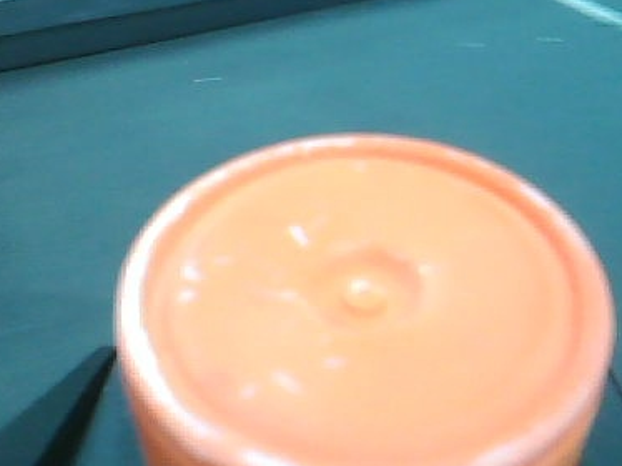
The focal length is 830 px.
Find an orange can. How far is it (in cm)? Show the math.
Pixel: (366, 320)
Edge pixels: (122, 366), (607, 366)
Apparent span = 607 - 122 = 485 px
True span ≈ 5.2 cm
Distance = focal length · true span / apparent span = 830 · 5.2 / 485 = 8.9 cm
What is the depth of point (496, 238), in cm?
10.4
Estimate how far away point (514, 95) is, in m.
0.85
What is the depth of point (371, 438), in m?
0.08
